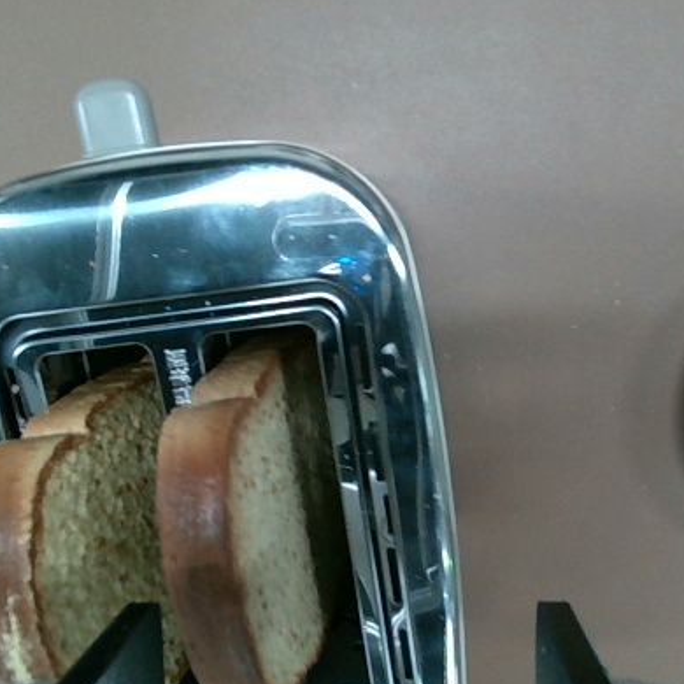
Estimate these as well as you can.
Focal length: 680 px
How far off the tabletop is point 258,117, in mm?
0 millimeters.
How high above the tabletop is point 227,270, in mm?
183 millimeters.
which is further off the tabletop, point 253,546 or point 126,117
Point 253,546.
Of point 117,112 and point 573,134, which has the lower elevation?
Point 573,134.
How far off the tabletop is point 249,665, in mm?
226 millimeters.
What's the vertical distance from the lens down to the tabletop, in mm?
385 millimeters.
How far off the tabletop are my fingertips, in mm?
239 millimeters.
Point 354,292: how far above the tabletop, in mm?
181 millimeters.
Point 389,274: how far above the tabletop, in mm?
180 millimeters.
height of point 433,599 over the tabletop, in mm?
178 millimeters.
